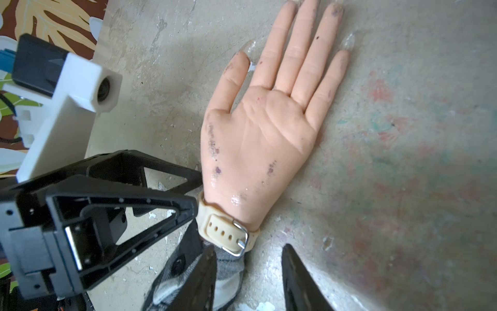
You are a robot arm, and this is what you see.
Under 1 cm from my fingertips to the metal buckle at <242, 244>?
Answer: No
